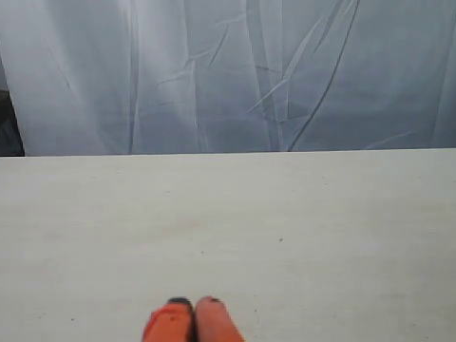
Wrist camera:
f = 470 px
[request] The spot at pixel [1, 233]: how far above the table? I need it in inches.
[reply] 0.0 inches
